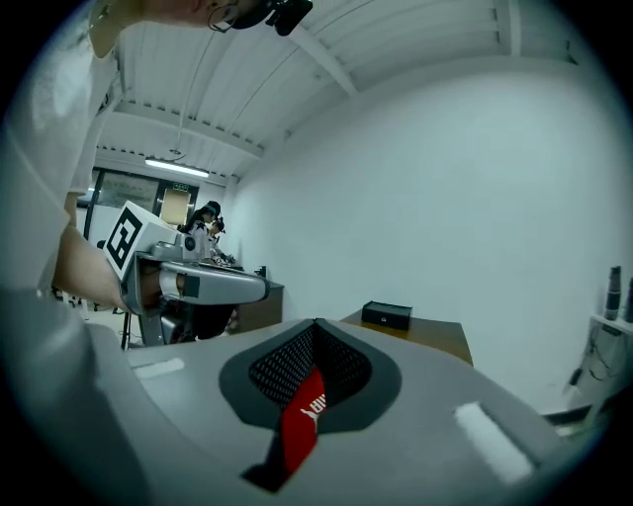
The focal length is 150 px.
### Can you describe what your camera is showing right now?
A wide-angle view of a white-walled room shows a grey gripper with a red strip in front, a person's arm beside a grey device with a marker cube, and people in the background.

### How much distance separates the camera from the black box located at (386,315)? (in inches)
25.9 inches or so.

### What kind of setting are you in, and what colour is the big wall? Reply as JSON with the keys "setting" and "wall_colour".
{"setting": "indoor room", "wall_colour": "white"}

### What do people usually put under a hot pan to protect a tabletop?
A trivet or heatproof mat

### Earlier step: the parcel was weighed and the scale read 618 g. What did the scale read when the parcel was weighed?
618 g

### Report the depth difference of the point at (339,137) with respect to the point at (376,129). (in inches)
The gap is 9.5 inches.

### Please tell me the depth of the point at (456,272) as seen from the camera. (in inches)
I'd say 24.3 inches.

### How far away from the viewer does the spot located at (440,337) sit? (in inches)
That's 18.7 inches.

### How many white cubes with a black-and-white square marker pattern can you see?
You can see one cube with a marker pattern.

